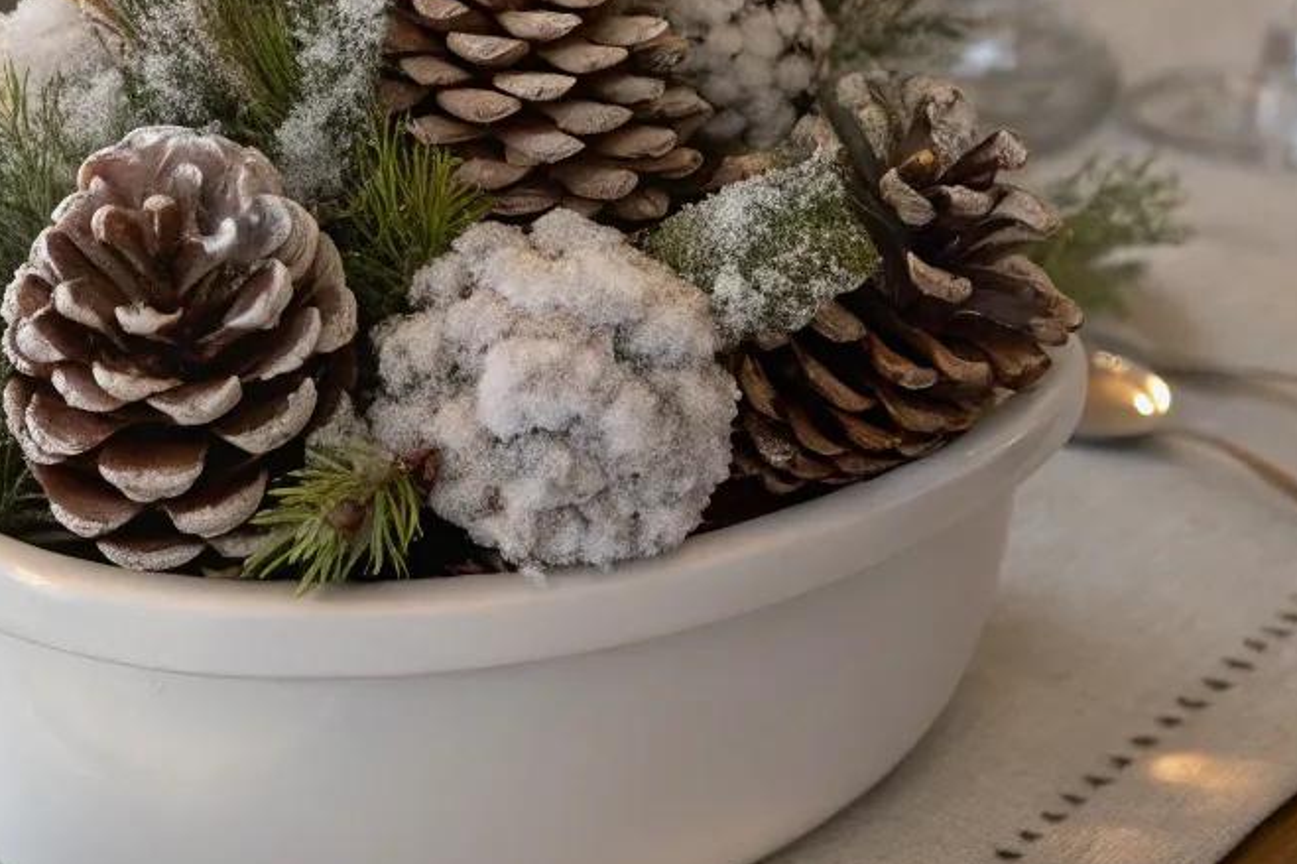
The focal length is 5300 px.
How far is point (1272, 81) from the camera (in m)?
1.520
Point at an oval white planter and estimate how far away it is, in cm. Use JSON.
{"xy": [437, 719], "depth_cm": 104.7}
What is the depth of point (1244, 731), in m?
1.178
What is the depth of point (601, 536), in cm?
102.6
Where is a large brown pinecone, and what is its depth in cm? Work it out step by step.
Position in the image: (172, 345)
Edge pixels: (136, 565), (211, 136)
Span in the image = sqrt((211 - 136)^2 + (565 - 136)^2) = 436 px
True span ≈ 8.5 cm
Depth = focal length * true span / span in the image = 5300 * 8.5 / 436 = 103.3 cm
